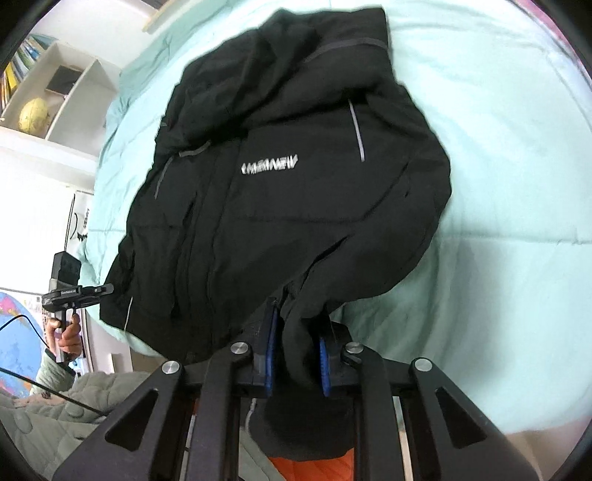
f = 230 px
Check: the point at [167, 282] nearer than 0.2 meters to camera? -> no
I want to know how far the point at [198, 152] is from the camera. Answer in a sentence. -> From the lens, the point at [198, 152] is about 0.293 meters away.
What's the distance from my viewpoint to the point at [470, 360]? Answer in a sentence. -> The point at [470, 360] appears at a camera distance of 0.123 meters.
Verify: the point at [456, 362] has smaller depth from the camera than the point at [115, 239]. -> yes
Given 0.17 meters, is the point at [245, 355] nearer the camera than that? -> yes
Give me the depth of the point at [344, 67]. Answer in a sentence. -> The image puts the point at [344, 67] at a depth of 0.188 meters.
